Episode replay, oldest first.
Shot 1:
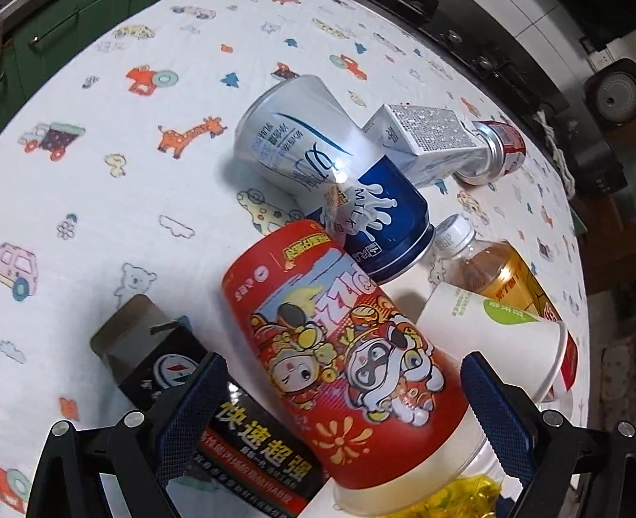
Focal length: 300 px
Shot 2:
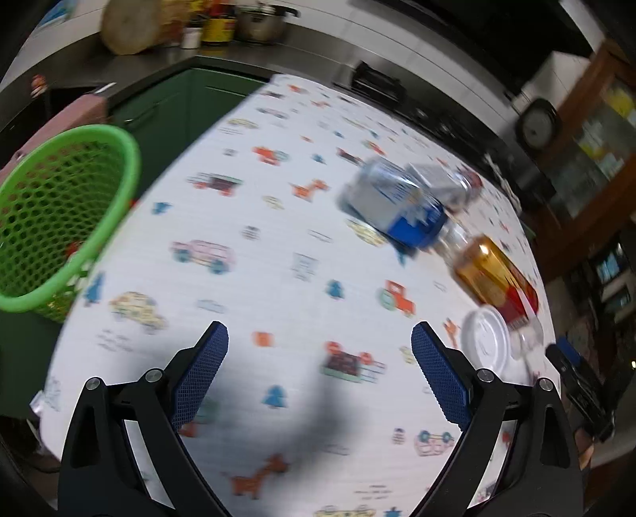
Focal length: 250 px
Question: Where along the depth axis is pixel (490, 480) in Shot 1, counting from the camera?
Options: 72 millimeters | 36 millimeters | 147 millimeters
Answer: 147 millimeters

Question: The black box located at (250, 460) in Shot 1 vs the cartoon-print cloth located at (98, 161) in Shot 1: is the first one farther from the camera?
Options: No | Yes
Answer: No

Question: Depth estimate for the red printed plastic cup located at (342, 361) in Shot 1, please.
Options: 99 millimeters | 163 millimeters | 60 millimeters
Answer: 99 millimeters

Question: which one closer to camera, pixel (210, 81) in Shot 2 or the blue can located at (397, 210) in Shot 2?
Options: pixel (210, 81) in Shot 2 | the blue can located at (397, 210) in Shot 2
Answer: the blue can located at (397, 210) in Shot 2

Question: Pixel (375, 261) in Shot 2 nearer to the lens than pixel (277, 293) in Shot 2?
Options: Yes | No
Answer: No

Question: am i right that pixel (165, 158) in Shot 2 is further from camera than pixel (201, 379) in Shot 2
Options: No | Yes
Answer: Yes

